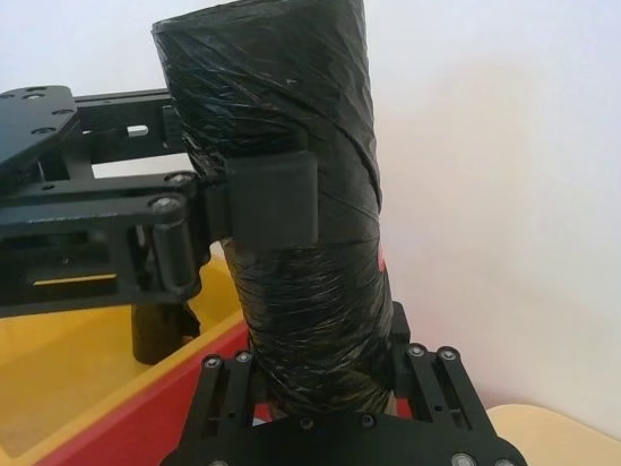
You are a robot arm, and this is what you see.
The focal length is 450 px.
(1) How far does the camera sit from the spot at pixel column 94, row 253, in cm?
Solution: The spot at pixel column 94, row 253 sits about 8.0 cm away.
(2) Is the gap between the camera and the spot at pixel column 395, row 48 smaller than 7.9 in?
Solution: No
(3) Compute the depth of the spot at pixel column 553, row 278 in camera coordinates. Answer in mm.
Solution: 291 mm or so.
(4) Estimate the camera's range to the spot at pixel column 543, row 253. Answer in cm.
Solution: It's about 28.9 cm away.
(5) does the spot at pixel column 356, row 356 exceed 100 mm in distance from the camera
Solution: Yes
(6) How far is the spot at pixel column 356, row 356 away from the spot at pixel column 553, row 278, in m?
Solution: It comes to 0.211 m.
